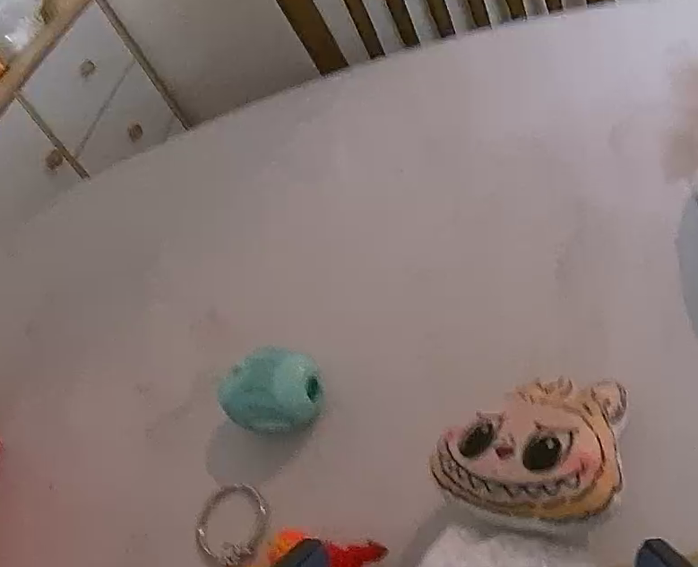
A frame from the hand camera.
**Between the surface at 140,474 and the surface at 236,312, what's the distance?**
80 mm

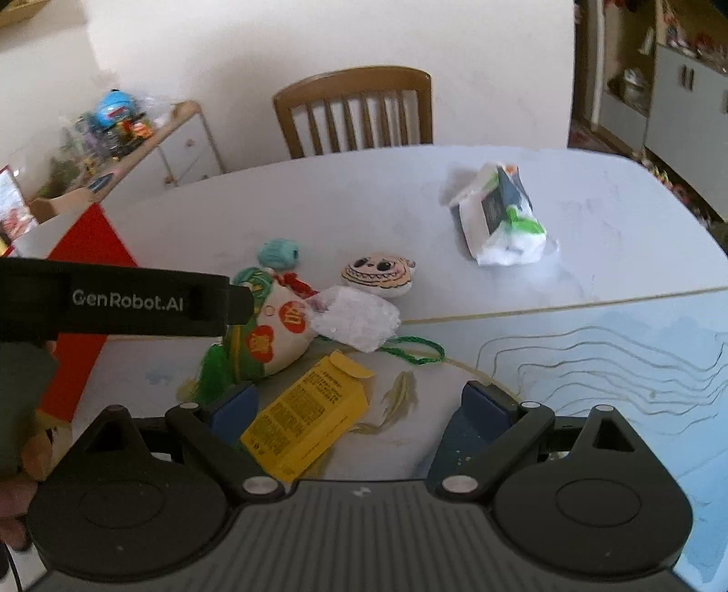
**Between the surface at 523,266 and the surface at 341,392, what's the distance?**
181 mm

